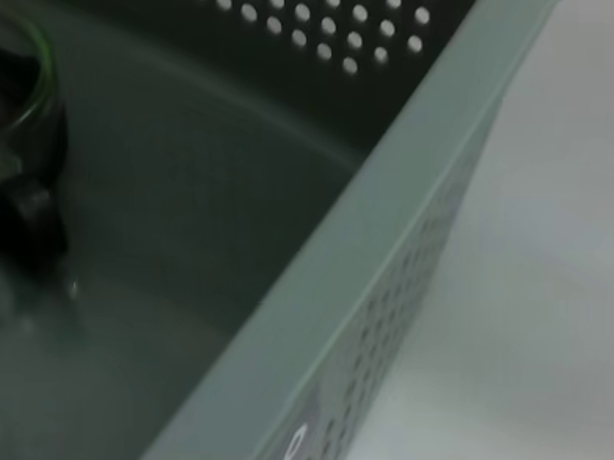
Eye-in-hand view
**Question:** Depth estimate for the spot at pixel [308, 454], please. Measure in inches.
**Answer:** Depth: 7.1 inches.

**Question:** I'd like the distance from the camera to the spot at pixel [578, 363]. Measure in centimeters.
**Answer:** The depth is 29.5 centimeters.

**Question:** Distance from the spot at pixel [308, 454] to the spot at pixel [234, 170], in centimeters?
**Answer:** ~16.1 centimeters

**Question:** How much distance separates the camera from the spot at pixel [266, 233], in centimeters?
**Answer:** Somewhere near 31.2 centimeters.

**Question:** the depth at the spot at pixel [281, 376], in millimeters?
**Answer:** Estimated at 106 millimeters.

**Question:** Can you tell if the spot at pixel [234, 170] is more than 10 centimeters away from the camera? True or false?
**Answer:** True

